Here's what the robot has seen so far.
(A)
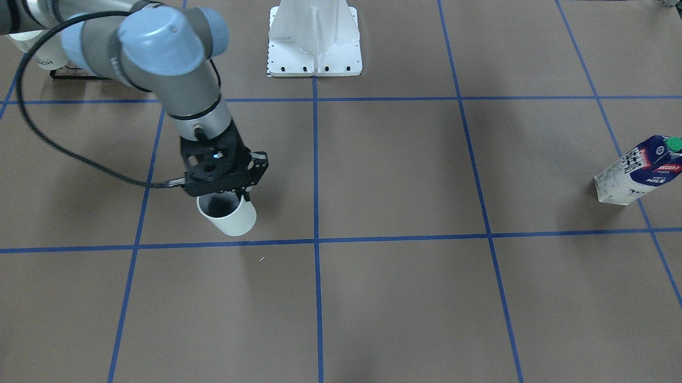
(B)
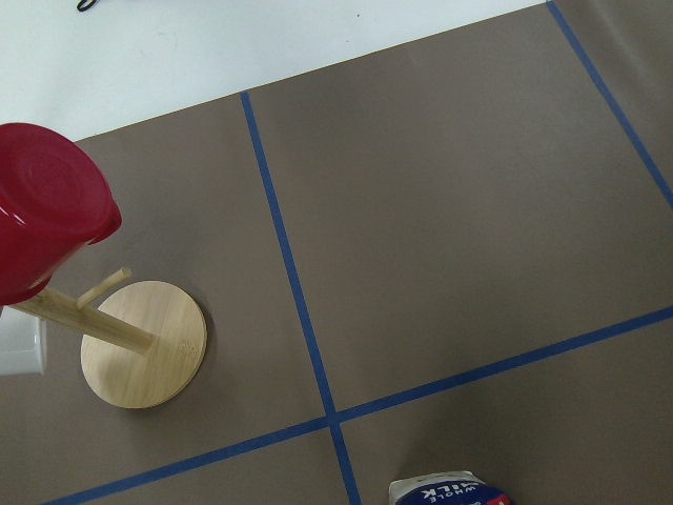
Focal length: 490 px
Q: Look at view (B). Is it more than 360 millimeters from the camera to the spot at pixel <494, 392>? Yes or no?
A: Yes.
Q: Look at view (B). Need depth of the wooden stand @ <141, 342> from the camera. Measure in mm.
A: About 465 millimeters from the camera.
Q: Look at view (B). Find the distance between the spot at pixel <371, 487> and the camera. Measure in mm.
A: It's about 435 millimeters away.
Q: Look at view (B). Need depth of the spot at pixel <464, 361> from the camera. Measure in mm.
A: 464 millimeters.
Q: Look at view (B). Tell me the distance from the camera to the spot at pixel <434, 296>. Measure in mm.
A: The camera is 488 millimeters from the spot at pixel <434, 296>.
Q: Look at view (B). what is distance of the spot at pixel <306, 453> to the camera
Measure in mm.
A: Maybe 449 millimeters.
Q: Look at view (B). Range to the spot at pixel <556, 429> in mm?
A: Depth: 437 millimeters.
